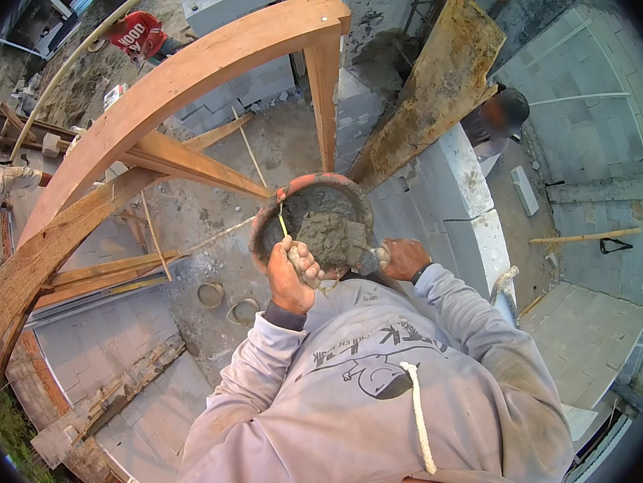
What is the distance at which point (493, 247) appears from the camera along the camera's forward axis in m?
0.577

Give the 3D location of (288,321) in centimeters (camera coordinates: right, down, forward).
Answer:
(-4.7, 11.5, 34.5)

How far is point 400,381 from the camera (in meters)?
0.209

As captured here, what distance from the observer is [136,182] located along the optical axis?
405mm

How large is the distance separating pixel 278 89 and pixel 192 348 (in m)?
2.882

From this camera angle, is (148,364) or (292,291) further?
(148,364)

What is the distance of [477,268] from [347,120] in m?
0.601

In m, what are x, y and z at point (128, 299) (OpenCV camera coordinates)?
(-1.816, 0.550, 1.763)

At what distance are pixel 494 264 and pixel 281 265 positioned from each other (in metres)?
0.595

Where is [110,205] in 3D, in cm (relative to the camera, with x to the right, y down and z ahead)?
(-37.8, -6.5, 32.3)

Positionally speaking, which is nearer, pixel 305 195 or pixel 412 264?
pixel 412 264

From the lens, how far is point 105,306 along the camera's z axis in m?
1.472

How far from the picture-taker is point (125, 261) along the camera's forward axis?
139.5 centimetres

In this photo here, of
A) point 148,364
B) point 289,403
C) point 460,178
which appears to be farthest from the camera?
point 148,364

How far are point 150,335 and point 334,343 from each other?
247.7 cm

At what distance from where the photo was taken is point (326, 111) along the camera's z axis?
0.602 metres

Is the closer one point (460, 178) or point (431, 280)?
point (431, 280)

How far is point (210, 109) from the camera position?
5.887ft

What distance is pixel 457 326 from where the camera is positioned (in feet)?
1.158

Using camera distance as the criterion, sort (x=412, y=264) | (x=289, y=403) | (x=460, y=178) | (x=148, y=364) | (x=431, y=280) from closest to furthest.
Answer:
(x=289, y=403)
(x=431, y=280)
(x=412, y=264)
(x=460, y=178)
(x=148, y=364)

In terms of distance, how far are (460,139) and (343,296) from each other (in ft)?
1.704

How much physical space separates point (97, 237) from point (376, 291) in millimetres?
2327

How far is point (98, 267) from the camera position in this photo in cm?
105.7
